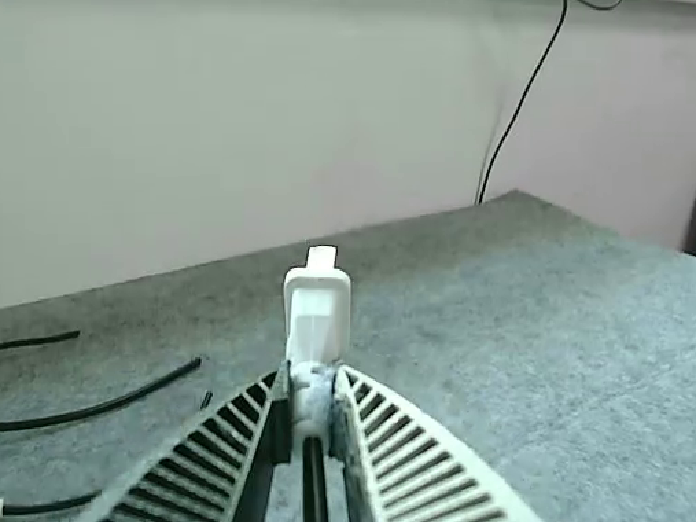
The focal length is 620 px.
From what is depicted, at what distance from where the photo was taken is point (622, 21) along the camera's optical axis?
0.788 meters

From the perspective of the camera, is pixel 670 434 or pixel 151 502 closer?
pixel 151 502

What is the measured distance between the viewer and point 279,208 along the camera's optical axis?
55.1cm

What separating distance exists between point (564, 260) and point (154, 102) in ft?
1.255

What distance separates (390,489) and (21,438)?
283mm

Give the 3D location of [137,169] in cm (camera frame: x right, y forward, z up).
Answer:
(-15.5, 45.8, 6.7)

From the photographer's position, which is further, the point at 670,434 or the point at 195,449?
the point at 670,434

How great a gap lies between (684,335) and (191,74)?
0.411 m

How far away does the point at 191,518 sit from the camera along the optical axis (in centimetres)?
8.4

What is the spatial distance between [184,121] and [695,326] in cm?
41.7

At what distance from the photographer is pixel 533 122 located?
29.27 inches

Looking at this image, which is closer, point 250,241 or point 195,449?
point 195,449

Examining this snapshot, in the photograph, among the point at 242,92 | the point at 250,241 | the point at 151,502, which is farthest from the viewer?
the point at 250,241

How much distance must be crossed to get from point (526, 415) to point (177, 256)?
295 millimetres

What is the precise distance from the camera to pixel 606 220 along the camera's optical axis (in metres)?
0.928

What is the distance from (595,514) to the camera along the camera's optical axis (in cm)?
29.1

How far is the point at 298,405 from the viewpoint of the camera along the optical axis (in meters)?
0.126

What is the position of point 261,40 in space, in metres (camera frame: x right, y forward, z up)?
(-0.067, 0.488, 0.171)

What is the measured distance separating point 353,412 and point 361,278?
1.330 ft

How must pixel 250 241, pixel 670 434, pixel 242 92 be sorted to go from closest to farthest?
pixel 670 434, pixel 242 92, pixel 250 241

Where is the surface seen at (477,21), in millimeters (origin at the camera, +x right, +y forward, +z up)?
(128, 631, 237)

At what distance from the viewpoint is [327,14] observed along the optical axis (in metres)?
0.518

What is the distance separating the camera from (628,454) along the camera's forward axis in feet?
1.096
